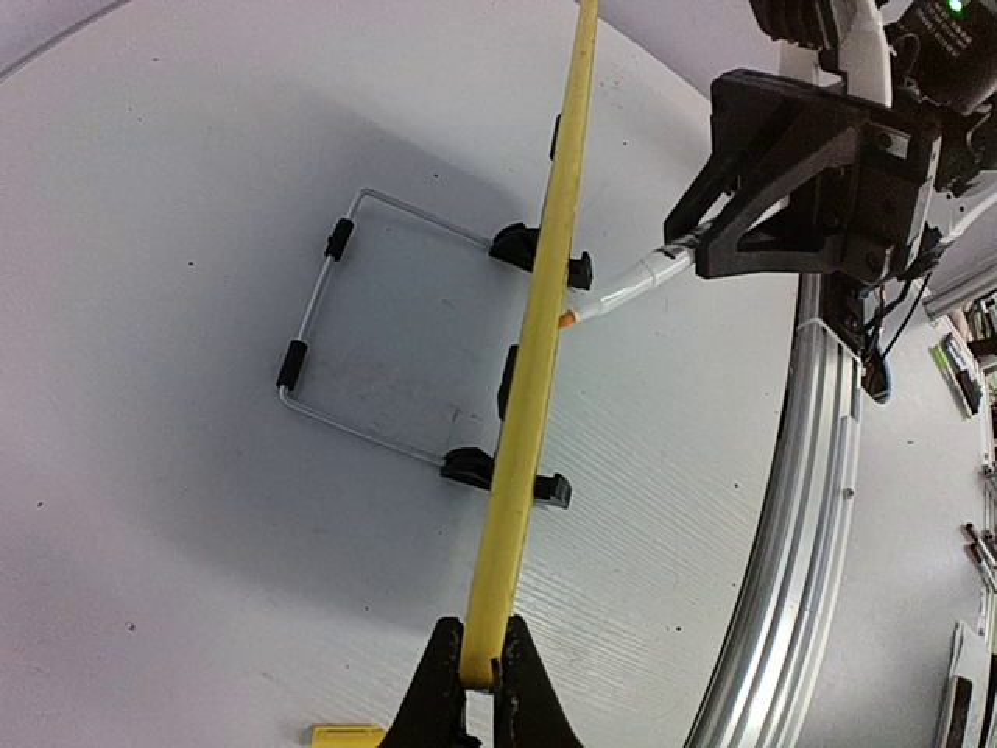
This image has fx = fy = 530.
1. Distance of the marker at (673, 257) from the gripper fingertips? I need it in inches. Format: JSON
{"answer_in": 4.7}
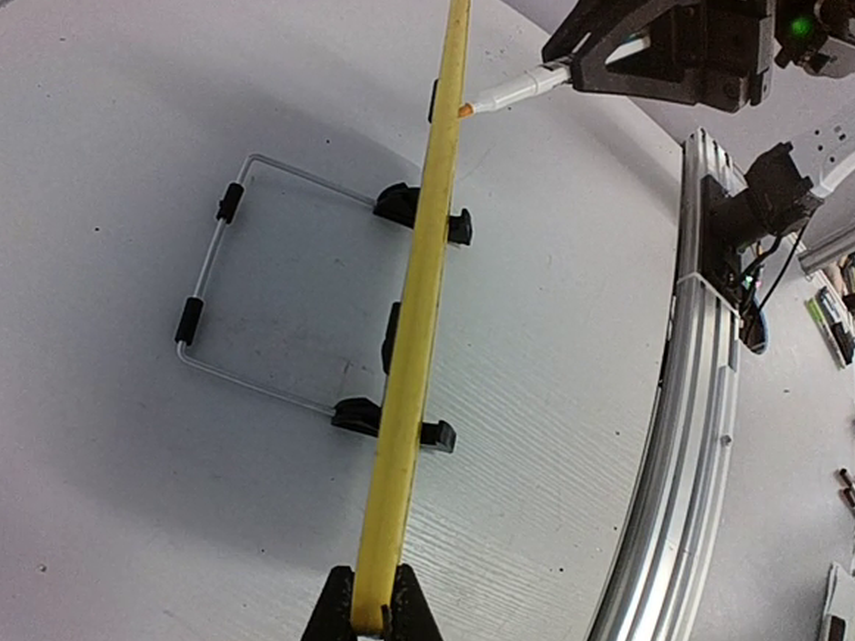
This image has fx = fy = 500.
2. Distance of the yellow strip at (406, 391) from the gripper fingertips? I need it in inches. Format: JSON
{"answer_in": 1.7}
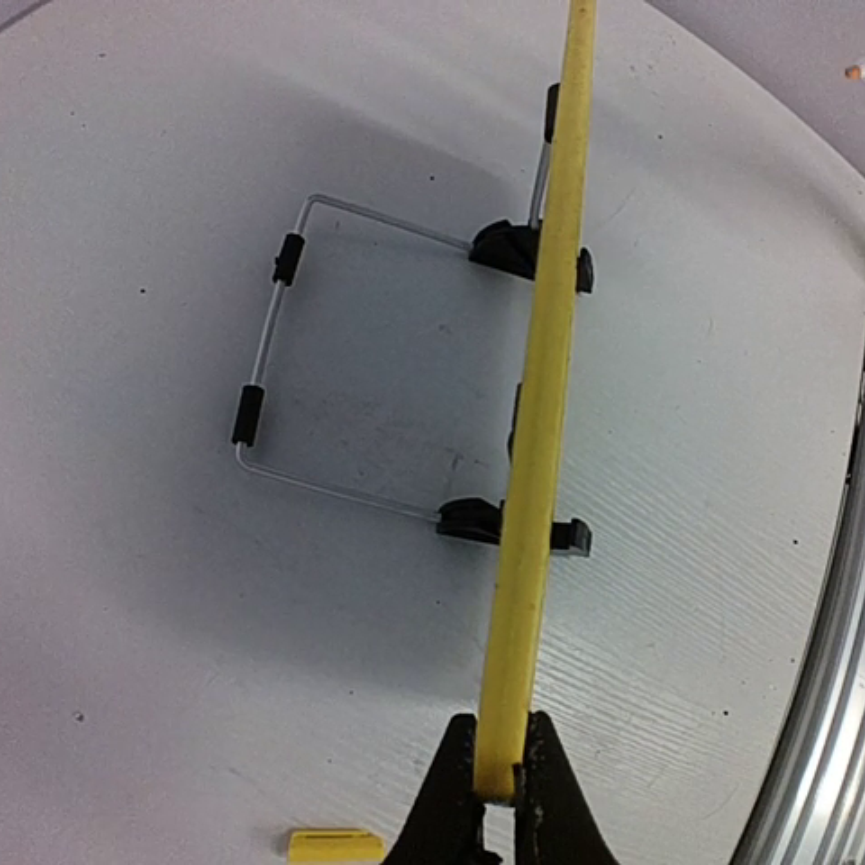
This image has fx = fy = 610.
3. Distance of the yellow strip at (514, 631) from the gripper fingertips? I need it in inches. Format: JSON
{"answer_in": 1.4}
